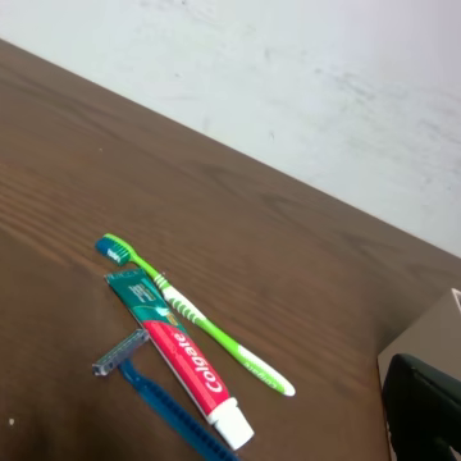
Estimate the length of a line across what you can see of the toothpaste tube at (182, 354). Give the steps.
Real span ~ 2.1 cm
Opposite edges: (169, 364), (195, 345)
Span in pixels = sqrt((195 - 169)**2 + (364 - 345)**2) = 32 px
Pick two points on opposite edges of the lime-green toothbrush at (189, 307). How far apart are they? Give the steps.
Real span ~ 18.7 cm
Opposite edges: (102, 238), (295, 392)
Span in pixels = sqrt((295 - 102)**2 + (392 - 238)**2) = 247 px
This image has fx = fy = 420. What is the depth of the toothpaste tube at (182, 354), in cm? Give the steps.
Depth = focal length * real span / span in pixels = 420 * 2.1 / 32 = 27.6 cm
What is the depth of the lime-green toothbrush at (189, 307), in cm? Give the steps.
Depth = focal length * real span / span in pixels = 420 * 18.7 / 247 = 31.8 cm
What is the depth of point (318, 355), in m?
0.340
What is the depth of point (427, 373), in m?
0.079
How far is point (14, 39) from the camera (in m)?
0.589
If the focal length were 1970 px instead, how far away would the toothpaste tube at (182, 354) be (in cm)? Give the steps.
Depth = focal length * real span / span in pixels = 1970 * 2.1 / 32 = 129.3 cm
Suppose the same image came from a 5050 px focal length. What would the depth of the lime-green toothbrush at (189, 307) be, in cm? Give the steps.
Depth = focal length * real span / span in pixels = 5050 * 18.7 / 247 = 382.3 cm
